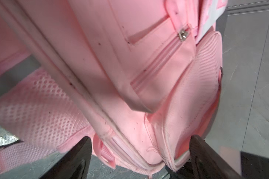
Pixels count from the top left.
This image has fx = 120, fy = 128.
Input: Should the end effector go left or right so it's aligned with the closed zip at (157, 64)?
Output: right
Input: Does the hand's line of travel pass the bag at (117, 45) at a distance of 3 cm or less? Reply YES or NO.
Output: NO
Input: In the approach direction, what's the distance between the fingertips and the closed zip at (157, 64)? Answer in centimetres. Round it.
Output: ~4 cm
Input: What tool-frame translation puts the tip on the strap at (3, 157)? Answer in centimetres. Round it.
Output: left 14 cm / down 5 cm / forward 2 cm
Input: how about the closed zip at (157, 64), up or down from the tool axis in the gripper cam?
Output: up
